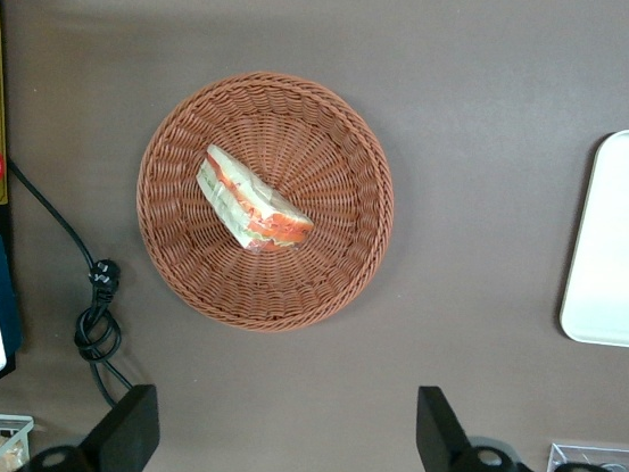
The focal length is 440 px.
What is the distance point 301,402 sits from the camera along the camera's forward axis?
59.8 centimetres

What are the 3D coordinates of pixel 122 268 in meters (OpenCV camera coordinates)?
(-0.251, 0.044, 0.581)

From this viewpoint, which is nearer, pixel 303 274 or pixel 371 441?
pixel 303 274

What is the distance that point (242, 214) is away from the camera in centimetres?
43.9

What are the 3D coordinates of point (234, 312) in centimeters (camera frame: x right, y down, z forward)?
(-9.6, 9.2, 53.3)

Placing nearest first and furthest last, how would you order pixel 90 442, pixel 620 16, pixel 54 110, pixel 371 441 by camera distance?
pixel 90 442, pixel 620 16, pixel 54 110, pixel 371 441

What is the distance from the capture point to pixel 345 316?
0.57m

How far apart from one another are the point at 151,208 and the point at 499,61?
439 mm

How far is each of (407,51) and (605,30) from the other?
8.82 inches

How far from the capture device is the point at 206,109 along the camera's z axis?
1.639 ft

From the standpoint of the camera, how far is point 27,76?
549mm

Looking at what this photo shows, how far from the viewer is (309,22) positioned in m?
0.52

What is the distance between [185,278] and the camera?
1.756 feet

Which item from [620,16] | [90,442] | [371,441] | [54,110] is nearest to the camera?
[90,442]

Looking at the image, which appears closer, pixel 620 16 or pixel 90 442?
pixel 90 442

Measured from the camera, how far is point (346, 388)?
0.59 meters

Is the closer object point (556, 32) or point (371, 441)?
point (556, 32)

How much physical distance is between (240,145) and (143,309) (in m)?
0.26

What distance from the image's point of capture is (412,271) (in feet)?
1.83

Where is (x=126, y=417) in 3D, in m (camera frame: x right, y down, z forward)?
(-0.053, 0.051, 0.123)

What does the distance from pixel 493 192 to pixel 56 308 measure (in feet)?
1.94

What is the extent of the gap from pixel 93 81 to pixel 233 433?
0.49m

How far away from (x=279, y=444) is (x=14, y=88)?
1.882ft
